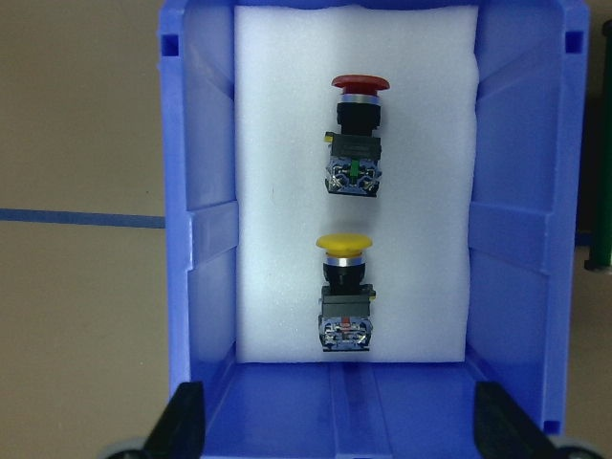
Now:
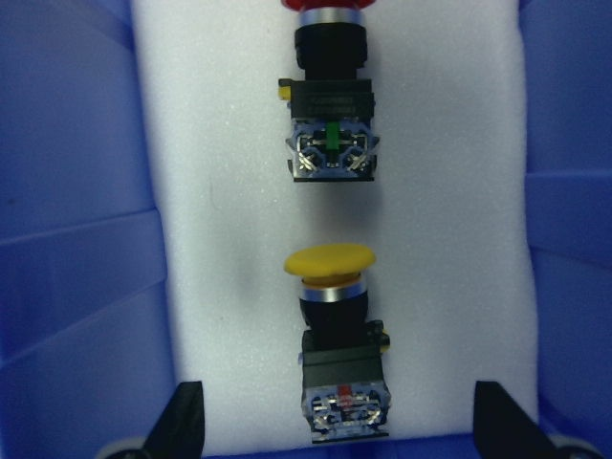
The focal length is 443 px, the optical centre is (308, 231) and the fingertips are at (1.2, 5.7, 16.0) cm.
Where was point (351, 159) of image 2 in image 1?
[364, 183]
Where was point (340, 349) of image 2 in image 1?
[346, 295]
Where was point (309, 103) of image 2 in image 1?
[342, 148]
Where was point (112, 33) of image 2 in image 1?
[223, 88]
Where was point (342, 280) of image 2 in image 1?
[351, 254]
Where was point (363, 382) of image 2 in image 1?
[357, 317]
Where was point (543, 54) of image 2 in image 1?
[485, 130]
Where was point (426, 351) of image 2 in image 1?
[398, 306]
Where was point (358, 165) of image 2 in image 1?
[367, 187]
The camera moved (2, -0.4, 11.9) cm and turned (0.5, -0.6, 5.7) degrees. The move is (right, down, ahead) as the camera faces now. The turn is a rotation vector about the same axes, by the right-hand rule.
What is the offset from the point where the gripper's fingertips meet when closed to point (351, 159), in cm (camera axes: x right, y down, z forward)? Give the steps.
Match in image 1: (364, 183)
Lens distortion: small, but there's too little parallax to triangulate reliably
Depth by eye ≈ 17.5 cm
Right of the camera = (x - centre x) · depth / focal length = (351 - 308) · 17.5 / 443 = 1.7 cm
Down from the camera = (y - centre y) · depth / focal length = (159 - 231) · 17.5 / 443 = -2.8 cm
Offset = (right, down, depth) - fingertips = (1.7, -2.8, 17.5) - (1.2, 5.7, 16.0) = (0.5, -8.5, 1.5) cm
Would closing now pinch that exact spot? no
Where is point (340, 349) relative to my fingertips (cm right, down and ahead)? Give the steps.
Match in image 1: (346, 295)
Lens distortion: small
With the camera's turn undone = (346, 295) rotated by (-0.5, 0.6, -5.7) degrees = (357, 295)
Shift in y = 295 - 349 = -54 px
Pixels from centre = 295 - 231 = 64 px
Depth = (focal length · move down - pixels from centre · move ahead) / shift = (443 · (-0.4) - 64 · 11.9) / (-54) = (-177.2 - 761.6) / (-54) = -938.8 / (-54) = 17.4 cm
Right of the camera = (x - centre x) · depth / focal length = (340 - 308) · 17.4 / 443 = 1.3 cm
Down from the camera = (y - centre y) · depth / focal length = (349 - 231) · 17.4 / 443 = 4.6 cm
Offset = (right, down, depth) - fingertips = (1.3, 4.6, 17.4) - (1.2, 5.7, 16.0) = (0.1, -1.1, 1.4) cm
Would closing now pinch that exact spot? maybe
